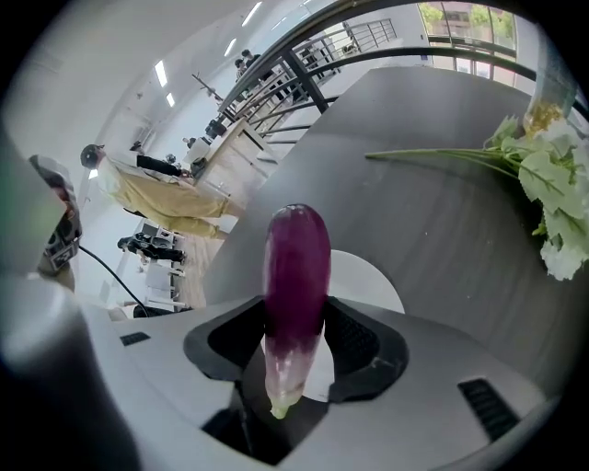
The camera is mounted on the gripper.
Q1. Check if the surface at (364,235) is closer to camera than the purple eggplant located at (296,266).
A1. no

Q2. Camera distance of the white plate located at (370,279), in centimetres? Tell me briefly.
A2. The distance from the camera to the white plate located at (370,279) is 10.6 centimetres.

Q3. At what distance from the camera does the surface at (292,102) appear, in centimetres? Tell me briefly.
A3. The surface at (292,102) is at a depth of 222.4 centimetres.

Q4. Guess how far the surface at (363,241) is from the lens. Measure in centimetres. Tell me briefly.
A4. The surface at (363,241) has a depth from the camera of 12.9 centimetres.

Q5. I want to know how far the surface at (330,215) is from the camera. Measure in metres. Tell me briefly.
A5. The camera sees the surface at (330,215) at a depth of 0.163 metres.

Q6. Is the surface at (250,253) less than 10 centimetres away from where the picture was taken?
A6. no

